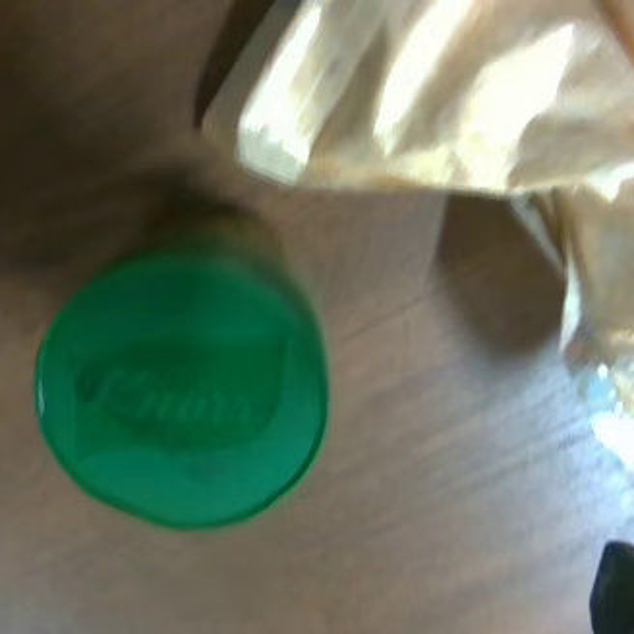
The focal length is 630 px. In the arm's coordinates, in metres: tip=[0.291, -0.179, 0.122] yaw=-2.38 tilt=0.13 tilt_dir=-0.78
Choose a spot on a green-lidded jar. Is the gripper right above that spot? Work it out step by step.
Green-lidded jar: at (182, 385)
Spot straight below the gripper: (274, 440)
Error right in the picture: about -0.021 m
Error up in the picture: about 0.013 m
Picture right, in the arm's axes = (cos(yaw), sin(yaw)) = (cos(-2.38), sin(-2.38)) = (-0.724, -0.690)
Picture up, in the arm's axes = (-sin(yaw), cos(yaw)) = (0.690, -0.724)
Move = error right * picture right + error up * picture up = -0.021 * (-0.724, -0.690) + 0.013 * (0.690, -0.724) = (0.024, 0.005) m
Goal = tip + move = (0.291, -0.179) + (0.024, 0.005) = (0.315, -0.174) m
Length of the move = sqrt(0.024^2 + 0.005^2) = 0.025 m
Lined up (within 0.02 m)? 0.025 >= 0.02, so no
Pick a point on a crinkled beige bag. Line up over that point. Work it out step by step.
Crinkled beige bag: at (495, 97)
Spot straight below the gripper: (274, 440)
Error right in the picture: about 0.055 m
Error up in the picture: about 0.076 m
Picture right, in the arm's axes = (cos(yaw), sin(yaw)) = (cos(-2.38), sin(-2.38)) = (-0.724, -0.690)
Picture up, in the arm's axes = (-sin(yaw), cos(yaw)) = (0.690, -0.724)
Move = error right * picture right + error up * picture up = 0.055 * (-0.724, -0.690) + 0.076 * (0.690, -0.724) = (0.013, -0.093) m
Goal = tip + move = (0.291, -0.179) + (0.013, -0.093) = (0.304, -0.272) m
Length of the move = sqrt(0.013^2 + (-0.093)^2) = 0.094 m
Lined up to begin with (within 0.02 m)? 0.094 >= 0.02, so no
